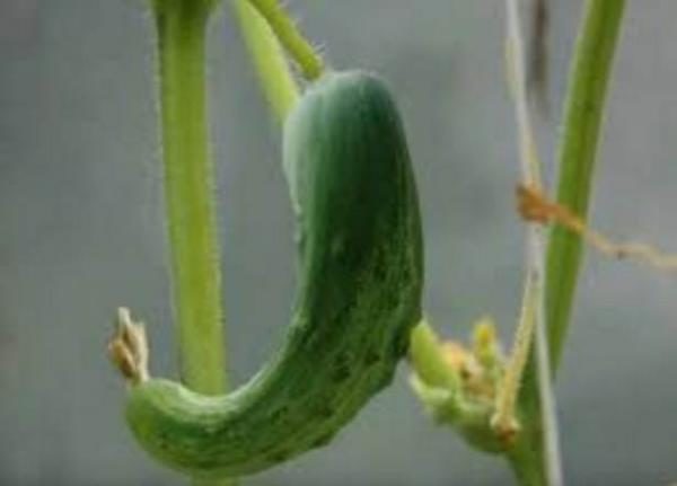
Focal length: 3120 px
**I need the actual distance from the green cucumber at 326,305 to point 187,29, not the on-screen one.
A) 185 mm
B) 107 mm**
B

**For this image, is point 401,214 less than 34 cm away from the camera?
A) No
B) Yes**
A

